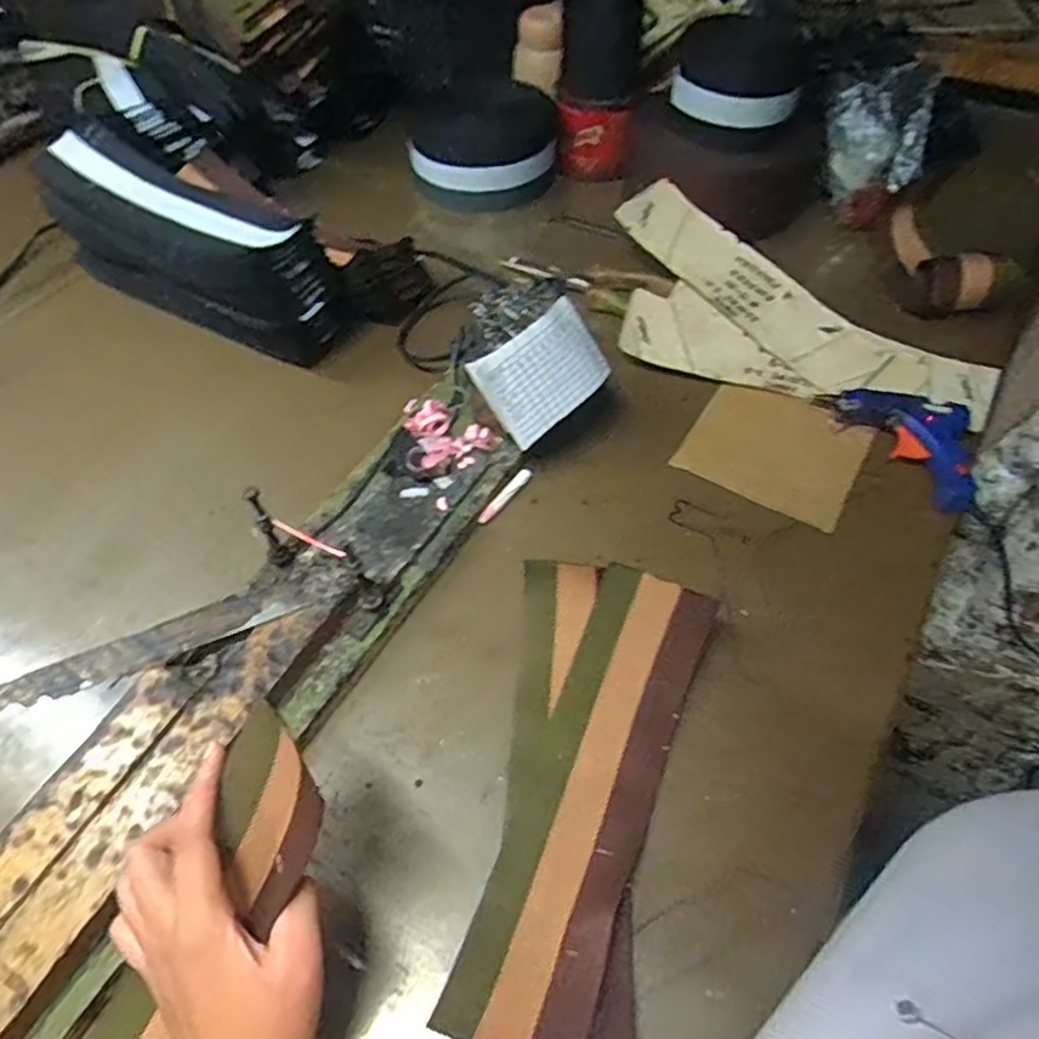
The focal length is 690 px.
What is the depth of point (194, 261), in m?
0.610
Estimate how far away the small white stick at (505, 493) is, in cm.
54.8
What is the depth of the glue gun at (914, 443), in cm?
55.9
